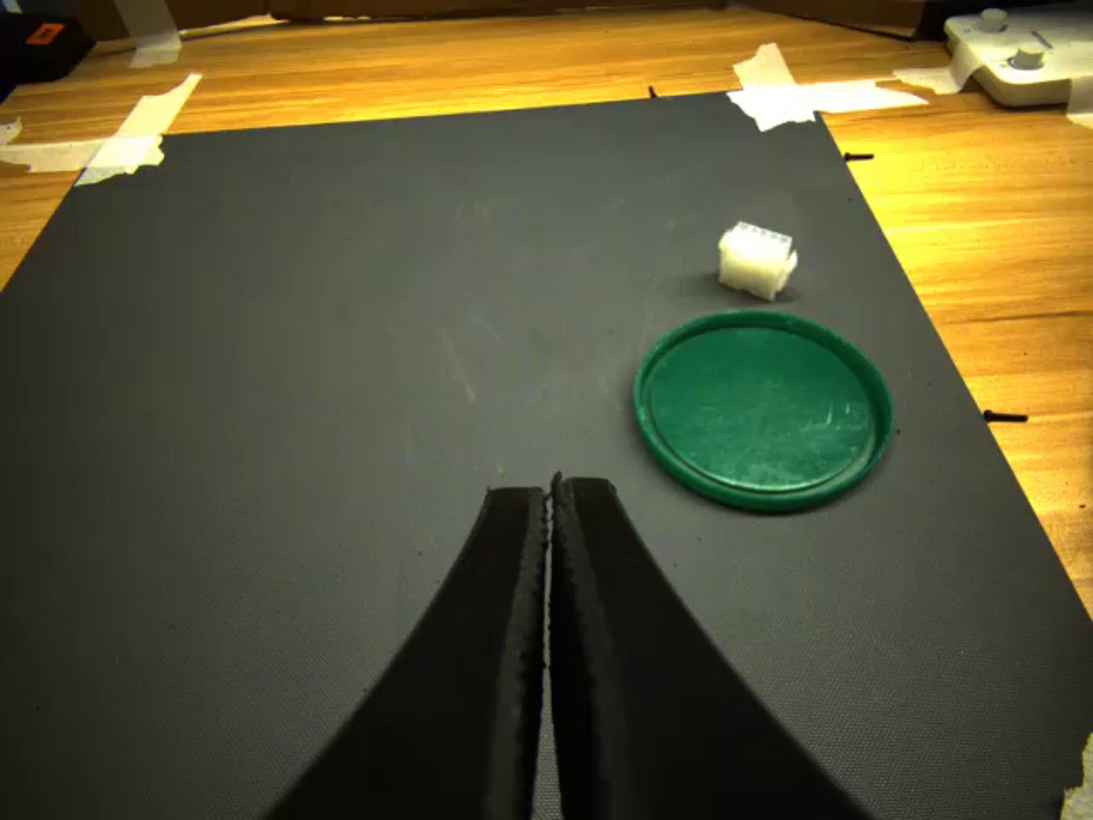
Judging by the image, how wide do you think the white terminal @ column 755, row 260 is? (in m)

About 0.027 m

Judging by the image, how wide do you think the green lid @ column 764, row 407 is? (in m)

About 0.080 m

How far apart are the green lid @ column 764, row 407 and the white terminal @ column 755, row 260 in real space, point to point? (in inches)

About 2.5 in

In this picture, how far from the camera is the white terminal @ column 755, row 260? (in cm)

About 36.9 cm

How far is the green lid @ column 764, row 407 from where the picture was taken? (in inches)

About 13.1 in

